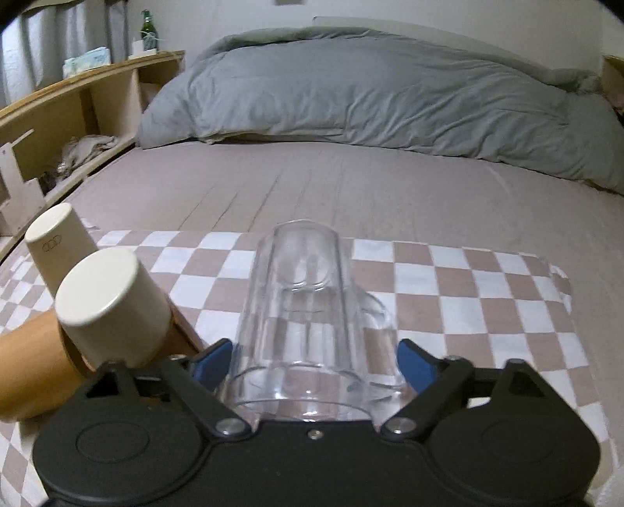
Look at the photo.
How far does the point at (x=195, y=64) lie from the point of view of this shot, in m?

That's 0.72 m.

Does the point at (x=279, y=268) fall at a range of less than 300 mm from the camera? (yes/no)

yes

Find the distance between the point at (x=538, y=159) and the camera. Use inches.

About 26 in from the camera.

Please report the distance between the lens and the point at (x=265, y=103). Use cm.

It's 68 cm away.

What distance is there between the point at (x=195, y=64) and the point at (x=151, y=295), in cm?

roughly 98 cm

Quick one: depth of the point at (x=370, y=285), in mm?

I'd say 245 mm.

